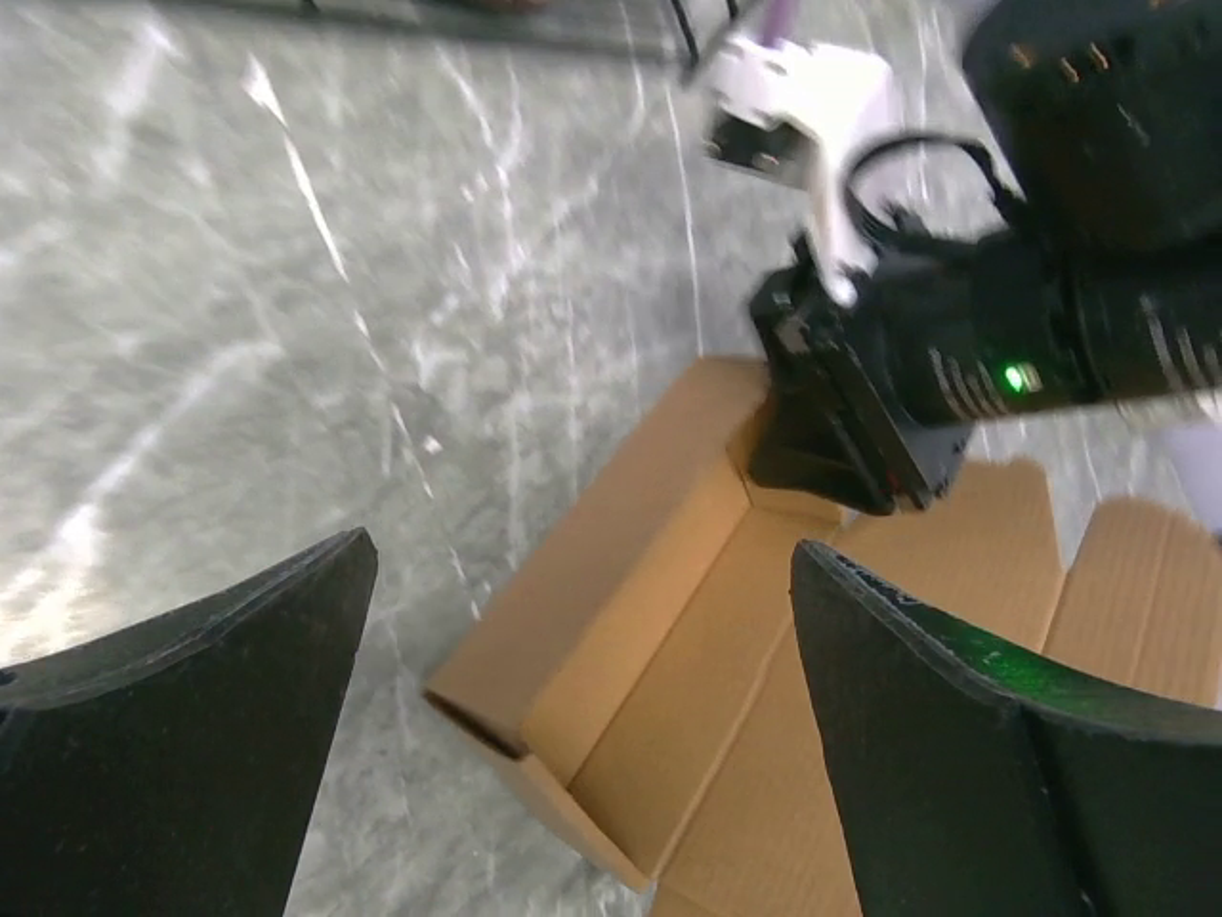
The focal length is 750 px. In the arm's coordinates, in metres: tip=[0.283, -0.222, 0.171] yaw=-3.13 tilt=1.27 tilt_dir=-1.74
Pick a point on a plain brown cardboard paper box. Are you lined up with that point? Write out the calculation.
Plain brown cardboard paper box: at (631, 688)
Going straight down, the gripper lands at: (387, 631)
Offset right in the image ~ 0.104 m
Offset up in the image ~ -0.017 m
Image right, in the arm's axes = (cos(yaw), sin(yaw)) = (cos(-3.13), sin(-3.13)) = (-1.000, -0.012)
Image up, in the arm's axes = (-sin(yaw), cos(yaw)) = (0.012, -1.000)
Move = offset right * image right + offset up * image up = 0.104 * (-1.000, -0.012) + (-0.017) * (0.012, -1.000) = (-0.104, 0.016) m
Target = tip + move = (0.283, -0.222) + (-0.104, 0.016) = (0.179, -0.206) m
Distance to move = sqrt((-0.104)**2 + 0.016**2) = 0.105 m
Lined up (within 0.02 m)? 0.105 >= 0.02, so no
